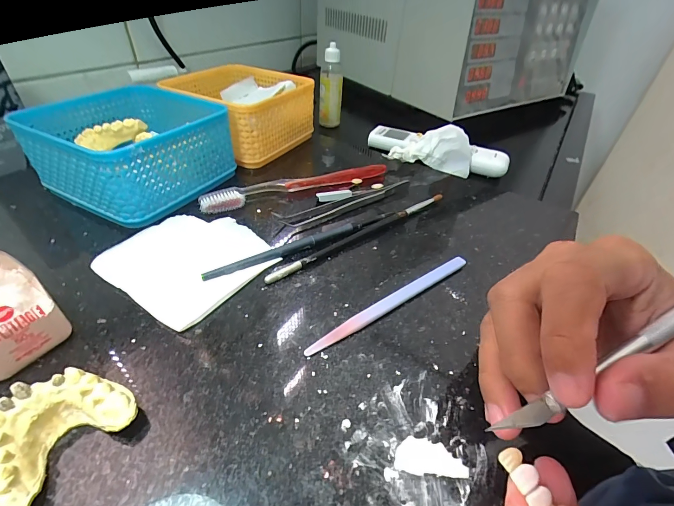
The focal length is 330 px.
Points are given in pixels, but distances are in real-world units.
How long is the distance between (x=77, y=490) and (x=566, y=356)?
7.69 inches

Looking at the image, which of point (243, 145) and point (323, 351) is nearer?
point (323, 351)

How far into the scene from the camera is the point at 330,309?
21.4cm

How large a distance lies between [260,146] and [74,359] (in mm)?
241

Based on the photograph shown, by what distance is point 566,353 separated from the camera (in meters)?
0.115

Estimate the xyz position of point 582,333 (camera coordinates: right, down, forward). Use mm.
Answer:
(84, 27, 114)

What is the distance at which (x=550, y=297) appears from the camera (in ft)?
0.404

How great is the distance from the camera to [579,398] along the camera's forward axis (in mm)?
113

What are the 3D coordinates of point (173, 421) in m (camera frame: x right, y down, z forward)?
(-0.078, 0.080, 0.157)

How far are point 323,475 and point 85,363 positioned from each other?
136 mm

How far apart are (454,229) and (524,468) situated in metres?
0.198

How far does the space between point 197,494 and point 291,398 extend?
0.053 m

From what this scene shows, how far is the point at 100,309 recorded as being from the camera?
204 millimetres

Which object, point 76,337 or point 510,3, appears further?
point 510,3

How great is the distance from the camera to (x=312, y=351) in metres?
0.189

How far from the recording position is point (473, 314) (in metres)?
0.218

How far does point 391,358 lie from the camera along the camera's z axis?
0.190 metres

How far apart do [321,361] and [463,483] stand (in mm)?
85

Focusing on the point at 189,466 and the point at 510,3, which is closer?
the point at 189,466

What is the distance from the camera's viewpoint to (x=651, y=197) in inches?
36.85

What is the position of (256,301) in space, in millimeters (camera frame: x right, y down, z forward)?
(-52, 32, 215)

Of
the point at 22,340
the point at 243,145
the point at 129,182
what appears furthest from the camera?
the point at 243,145

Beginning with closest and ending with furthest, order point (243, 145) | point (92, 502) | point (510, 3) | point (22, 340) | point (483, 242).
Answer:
point (92, 502) < point (22, 340) < point (483, 242) < point (243, 145) < point (510, 3)
